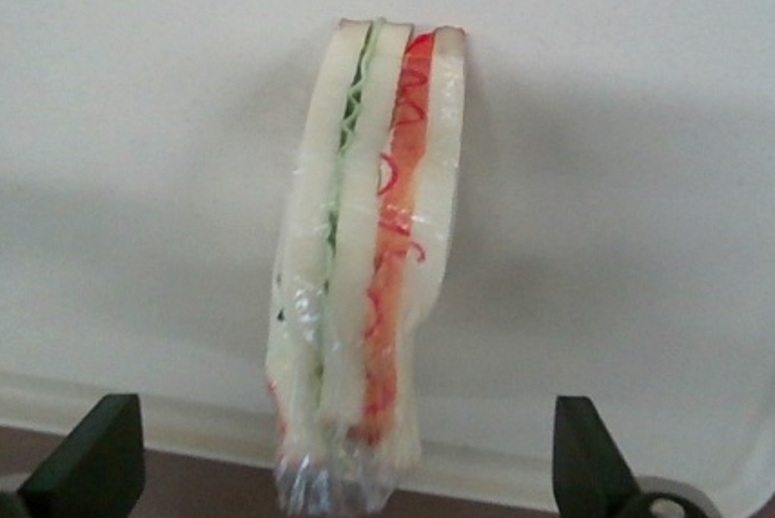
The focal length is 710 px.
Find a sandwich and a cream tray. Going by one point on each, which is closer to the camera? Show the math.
Sandwich: pixel (367, 264), depth ≈ 19.9 cm
Cream tray: pixel (93, 62), depth ≈ 26.0 cm
Comparison: 19.9 < 26.0
Closer to the camera: sandwich
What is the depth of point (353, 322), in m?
0.198
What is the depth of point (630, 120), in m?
0.268
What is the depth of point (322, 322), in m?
0.197
